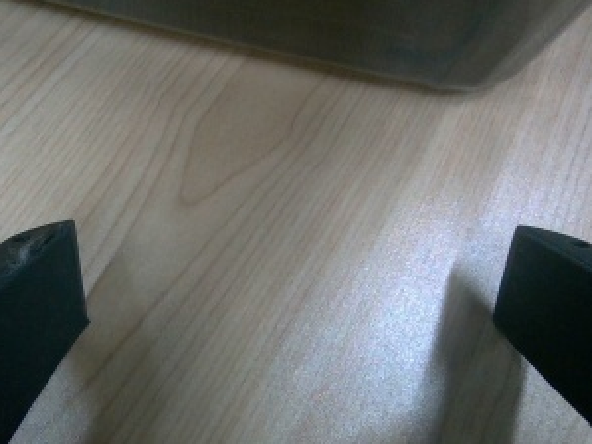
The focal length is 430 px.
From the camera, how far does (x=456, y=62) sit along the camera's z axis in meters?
0.124

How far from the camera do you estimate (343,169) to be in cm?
11.5

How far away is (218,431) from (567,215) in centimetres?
10.1

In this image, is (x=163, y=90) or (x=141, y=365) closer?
(x=141, y=365)

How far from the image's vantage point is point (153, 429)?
86 millimetres

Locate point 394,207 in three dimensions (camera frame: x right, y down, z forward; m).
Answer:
(0.025, -0.004, 0.112)

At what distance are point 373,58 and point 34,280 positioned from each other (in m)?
0.105

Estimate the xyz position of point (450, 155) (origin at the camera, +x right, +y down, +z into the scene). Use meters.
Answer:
(0.041, -0.018, 0.120)

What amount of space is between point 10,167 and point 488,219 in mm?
123

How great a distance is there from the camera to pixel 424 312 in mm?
103

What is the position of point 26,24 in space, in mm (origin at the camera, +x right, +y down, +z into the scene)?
(-82, -60, 122)

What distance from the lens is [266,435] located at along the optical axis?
3.49 inches

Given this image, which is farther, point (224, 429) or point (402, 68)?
point (402, 68)

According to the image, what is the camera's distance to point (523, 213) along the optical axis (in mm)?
116

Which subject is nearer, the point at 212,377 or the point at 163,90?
the point at 212,377

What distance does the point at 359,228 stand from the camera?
0.109m

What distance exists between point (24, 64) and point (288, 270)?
97 millimetres

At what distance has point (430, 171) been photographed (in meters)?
0.118

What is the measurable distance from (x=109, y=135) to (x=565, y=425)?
0.416 feet

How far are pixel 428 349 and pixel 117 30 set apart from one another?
0.123 m

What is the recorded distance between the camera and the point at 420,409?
0.095 m
